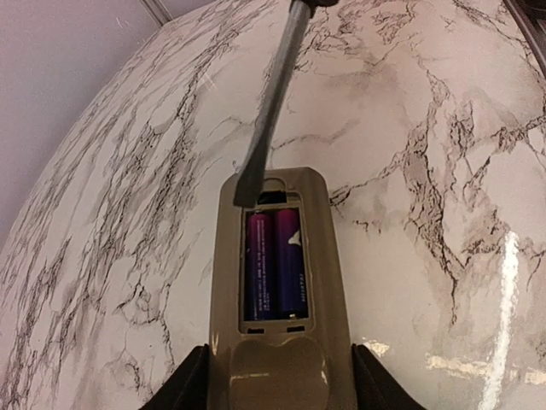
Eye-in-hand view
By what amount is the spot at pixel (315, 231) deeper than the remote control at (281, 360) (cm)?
approx. 3.0 cm
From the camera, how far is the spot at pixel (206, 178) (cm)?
approx. 19.2 cm
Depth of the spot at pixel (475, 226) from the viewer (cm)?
approx. 10.5 cm
